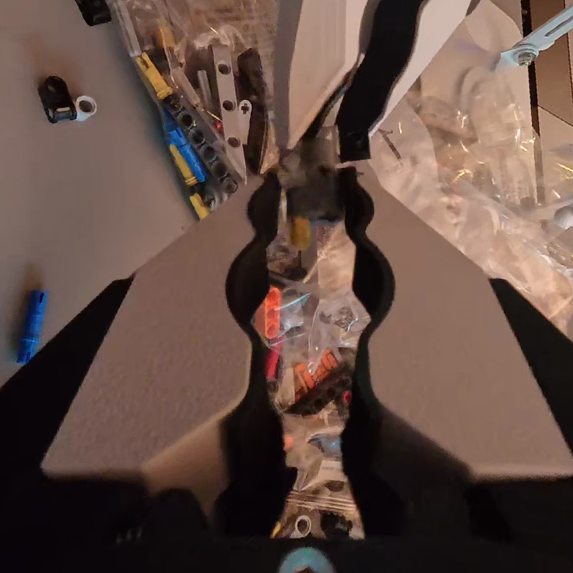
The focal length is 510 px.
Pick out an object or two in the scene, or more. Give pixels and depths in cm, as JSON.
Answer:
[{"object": "blue pin", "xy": [32, 324], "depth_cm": 17.6}]

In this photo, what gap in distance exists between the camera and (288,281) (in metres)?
0.228

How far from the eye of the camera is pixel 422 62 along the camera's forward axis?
0.138 metres

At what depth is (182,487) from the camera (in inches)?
2.54

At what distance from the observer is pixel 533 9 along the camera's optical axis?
0.464m

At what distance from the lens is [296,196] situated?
0.129 metres

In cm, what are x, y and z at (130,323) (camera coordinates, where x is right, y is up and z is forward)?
(-2.5, -0.5, 8.6)

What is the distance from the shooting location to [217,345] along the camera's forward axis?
0.082 m

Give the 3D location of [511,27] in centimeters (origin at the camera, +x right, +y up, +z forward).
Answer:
(20.3, 23.4, 42.1)

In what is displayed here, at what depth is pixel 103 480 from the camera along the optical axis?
67 millimetres

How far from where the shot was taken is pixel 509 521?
0.061 meters
